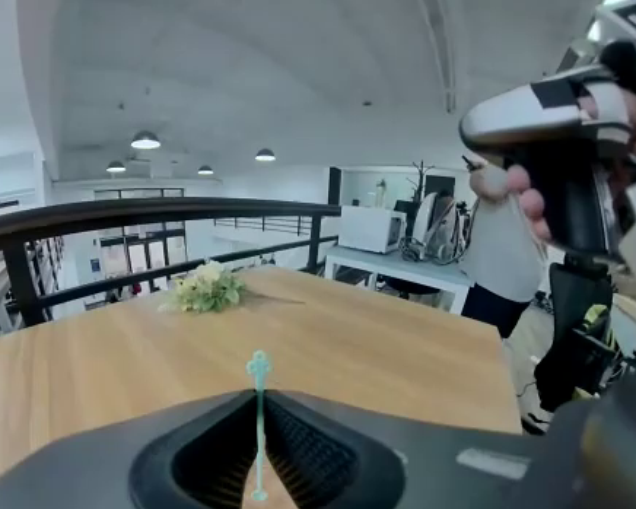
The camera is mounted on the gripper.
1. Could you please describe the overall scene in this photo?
The photo shows a bright indoor space with a light wooden table in front of a dark railing, seen from just behind a black gripper holding a thin pale teal object. A bunch of pale flowers with green leaves lies on the table. To the right, a person stands near a white table with some equipment on it, and a hand holds a grey and black device.
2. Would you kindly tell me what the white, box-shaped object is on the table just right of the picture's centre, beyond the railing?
It is a white, box-shaped item that looks like a microwave or a similar appliance.
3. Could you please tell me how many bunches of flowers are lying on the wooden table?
There is one bunch of flowers on the wooden table.
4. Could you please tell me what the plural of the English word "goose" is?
The plural of "goose" is "geese".
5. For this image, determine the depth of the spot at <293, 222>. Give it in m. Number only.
7.15
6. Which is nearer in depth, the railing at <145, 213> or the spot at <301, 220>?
railing at <145, 213>
